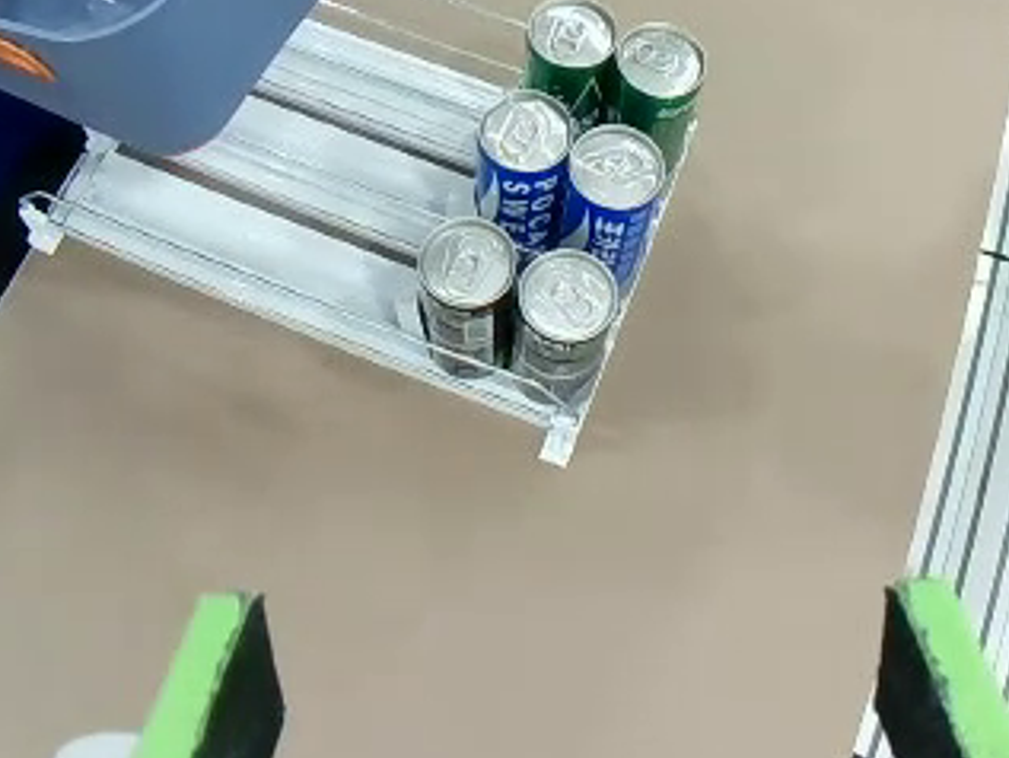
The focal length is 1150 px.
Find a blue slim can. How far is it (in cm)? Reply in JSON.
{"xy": [615, 164], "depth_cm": 60.3}
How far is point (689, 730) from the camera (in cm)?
61.4
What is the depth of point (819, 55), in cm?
83.0
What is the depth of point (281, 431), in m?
0.668
